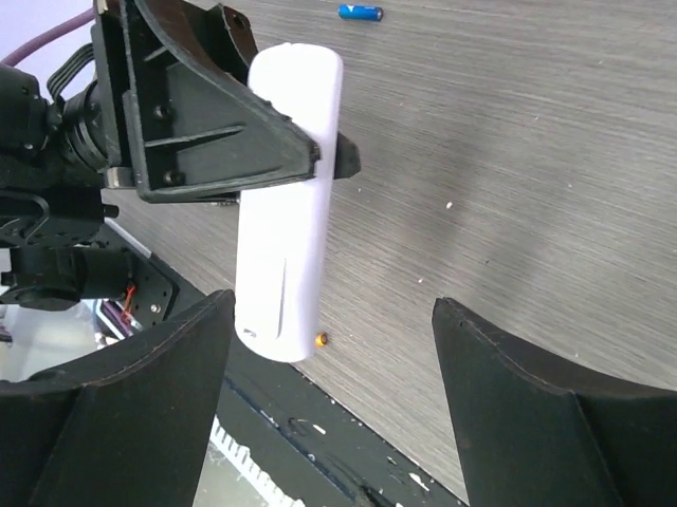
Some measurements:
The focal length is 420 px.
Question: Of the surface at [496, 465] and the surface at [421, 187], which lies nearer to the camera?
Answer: The nearer to the camera, of the surface at [496, 465] and the surface at [421, 187], is the surface at [496, 465].

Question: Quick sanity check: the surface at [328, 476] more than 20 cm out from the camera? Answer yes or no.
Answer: yes

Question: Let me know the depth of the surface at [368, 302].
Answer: The distance from the camera to the surface at [368, 302] comes out to 34.7 cm.

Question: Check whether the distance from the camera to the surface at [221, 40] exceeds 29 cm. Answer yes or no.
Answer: no

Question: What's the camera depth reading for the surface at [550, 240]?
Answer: In this image, the depth of the surface at [550, 240] is roughly 27.7 cm.

